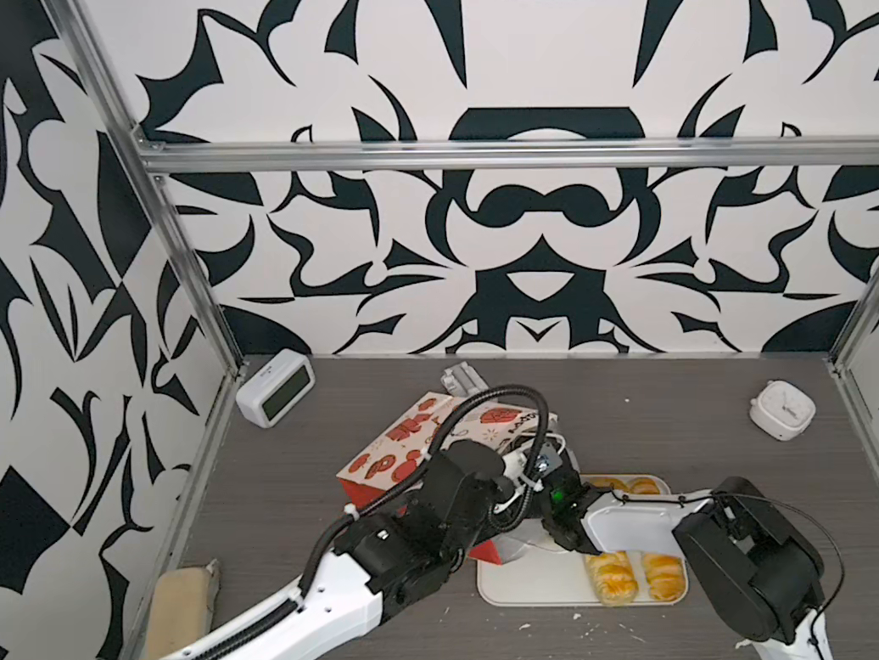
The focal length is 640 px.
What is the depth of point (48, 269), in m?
0.781
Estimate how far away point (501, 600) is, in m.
0.926
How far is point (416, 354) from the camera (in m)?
1.264
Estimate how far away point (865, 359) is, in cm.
123.7
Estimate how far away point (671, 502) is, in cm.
65.8
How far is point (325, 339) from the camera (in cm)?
124.3
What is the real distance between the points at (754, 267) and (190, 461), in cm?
106.1
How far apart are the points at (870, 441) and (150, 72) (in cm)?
128.7
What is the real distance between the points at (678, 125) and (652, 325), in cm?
38.3
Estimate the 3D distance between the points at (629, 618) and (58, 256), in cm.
88.8
